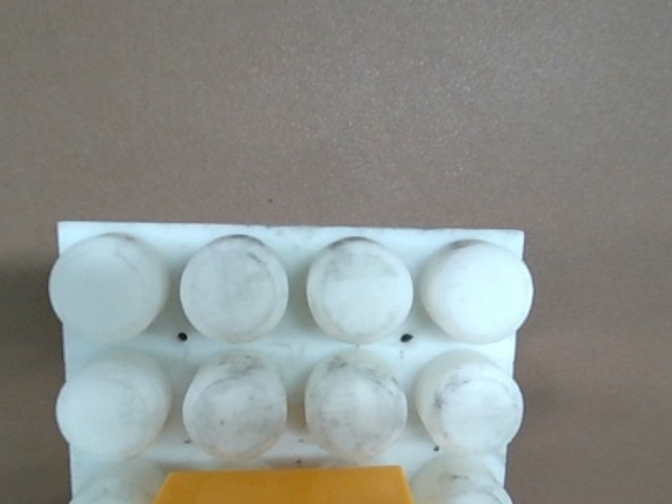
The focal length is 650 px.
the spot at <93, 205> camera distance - 17.8 cm
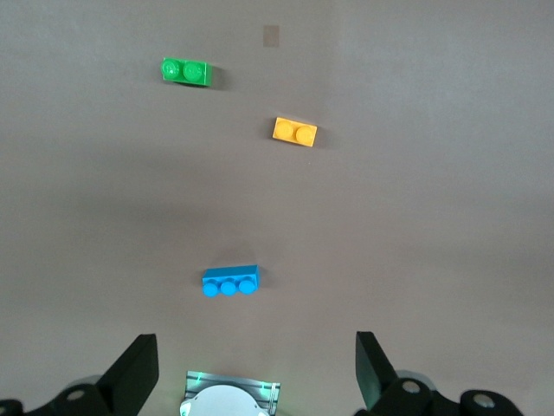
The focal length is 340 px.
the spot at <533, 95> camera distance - 51.6 cm
